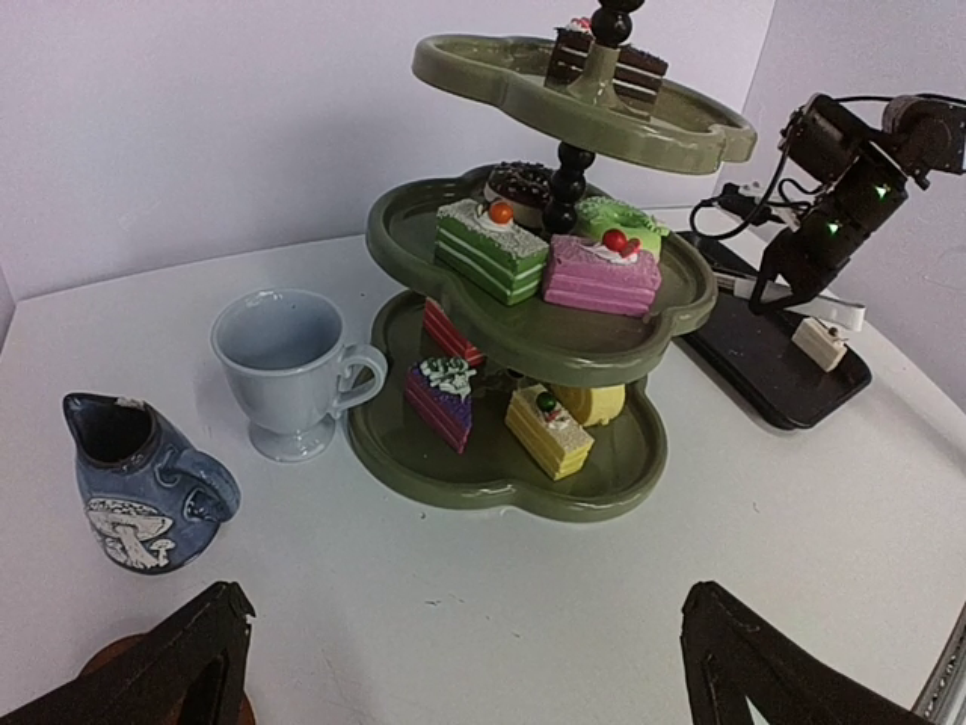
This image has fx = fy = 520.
Operator: Which side of the red cherry seen at 615,240, left or right in the camera view, faces away from the white cup?
Robot: right
Operator: Taking the top-left corner as the origin, which would have the minimum y pixel coordinate, the white cup or the green doughnut?
Robot: the green doughnut
Operator: Imagine showing someone this image flipped left-to-right; which object would they see farther right, the white cup or the red cherry seen at 615,240?
Robot: the white cup
Operator: Measuring in pixels up from the bottom edge of the photo, is the white cup at a greater height than the green doughnut?
Robot: no
Operator: If the gripper's shell got scuffed by the green doughnut, which side, right or left in the camera's view, would the scuff most likely be on?
Robot: right
